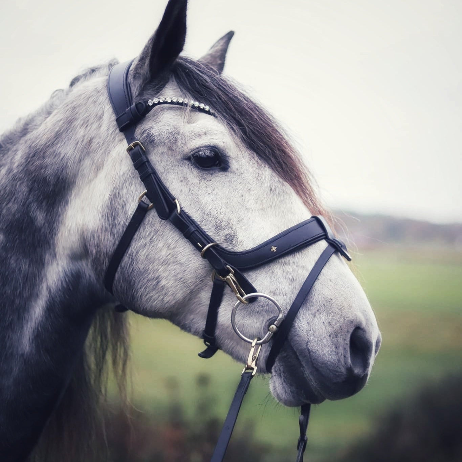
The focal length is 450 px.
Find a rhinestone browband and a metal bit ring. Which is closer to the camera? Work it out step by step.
Rhinestone browband: pixel (180, 103), depth: about 67.8 cm
Metal bit ring: pixel (270, 328), depth: about 60.0 cm
Comparison: 60.0 < 67.8
Closer to the camera: metal bit ring
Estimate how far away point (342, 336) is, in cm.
58.7
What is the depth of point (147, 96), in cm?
69.0
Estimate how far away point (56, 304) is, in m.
0.711
